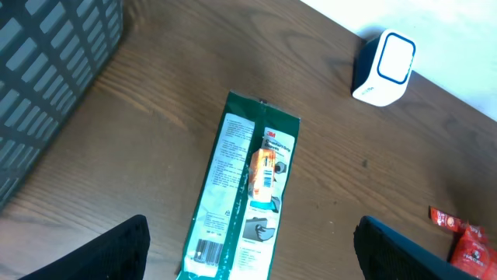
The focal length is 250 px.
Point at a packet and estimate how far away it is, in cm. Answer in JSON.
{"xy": [228, 252], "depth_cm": 36.6}
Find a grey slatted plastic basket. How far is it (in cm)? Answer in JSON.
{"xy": [60, 33], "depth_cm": 20.8}
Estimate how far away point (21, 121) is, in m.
0.219
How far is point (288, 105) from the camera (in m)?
0.465
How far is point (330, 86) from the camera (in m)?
0.506
